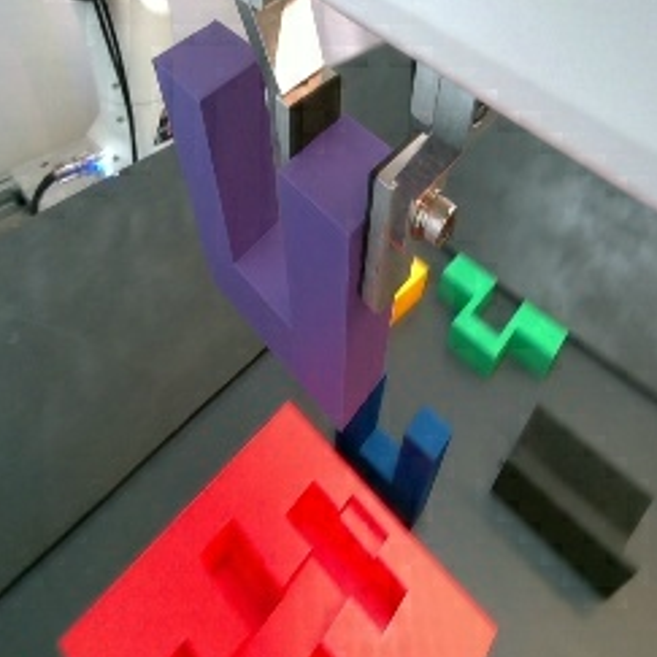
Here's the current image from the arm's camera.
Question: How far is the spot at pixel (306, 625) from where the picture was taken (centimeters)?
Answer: Somewhere near 32.4 cm.

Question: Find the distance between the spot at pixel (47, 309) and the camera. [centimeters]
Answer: Approximately 38.1 cm.

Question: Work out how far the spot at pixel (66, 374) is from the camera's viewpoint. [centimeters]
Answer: About 38.7 cm from the camera.

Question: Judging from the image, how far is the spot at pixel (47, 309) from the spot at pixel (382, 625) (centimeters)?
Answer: Somewhere around 36.7 cm.

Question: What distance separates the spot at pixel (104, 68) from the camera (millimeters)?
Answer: I'd say 509 mm.

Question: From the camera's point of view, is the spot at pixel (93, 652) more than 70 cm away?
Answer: nope

